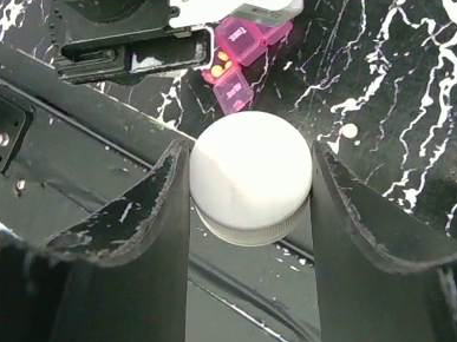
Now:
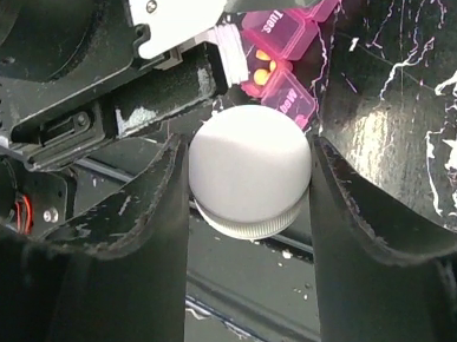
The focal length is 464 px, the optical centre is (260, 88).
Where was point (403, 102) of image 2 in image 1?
[309, 111]
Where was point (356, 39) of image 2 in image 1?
[289, 62]
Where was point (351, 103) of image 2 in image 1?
[274, 104]
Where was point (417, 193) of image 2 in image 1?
hidden
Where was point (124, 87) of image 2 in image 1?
[147, 41]
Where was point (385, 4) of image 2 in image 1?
[315, 45]
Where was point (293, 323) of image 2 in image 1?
[190, 253]
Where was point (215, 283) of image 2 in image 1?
hidden
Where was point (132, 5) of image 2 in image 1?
out of view
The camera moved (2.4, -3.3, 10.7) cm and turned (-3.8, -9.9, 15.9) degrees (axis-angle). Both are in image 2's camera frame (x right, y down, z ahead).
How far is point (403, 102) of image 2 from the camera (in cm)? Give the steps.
Same point in image 1: (309, 111)
Lens distortion: small
Corrected for the turn = (309, 111) rotated by (3.8, 9.9, -15.9) degrees = (392, 55)
Shift in y = 55 - 102 = -47 px
Pixels from centre = 55 - 88 = -33 px
Depth = (focal length * move down - pixels from centre * move ahead) / shift = (464 * (-3.3) - (-33) * 10.7) / (-47) = (-1531.2 - (-353.1)) / (-47) = -1178.1 / (-47) = 25.1 cm
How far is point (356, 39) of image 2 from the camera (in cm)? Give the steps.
Same point in image 1: (289, 62)
Lens distortion: small
Corrected for the turn = (289, 62) rotated by (3.8, 9.9, -15.9) degrees = (358, 12)
Shift in y = 12 - 39 = -27 px
Pixels from centre = 12 - 88 = -76 px
Depth = (focal length * move down - pixels from centre * move ahead) / shift = (464 * (-3.3) - (-76) * 10.7) / (-27) = (-1531.2 - (-813.2)) / (-27) = -718 / (-27) = 26.6 cm
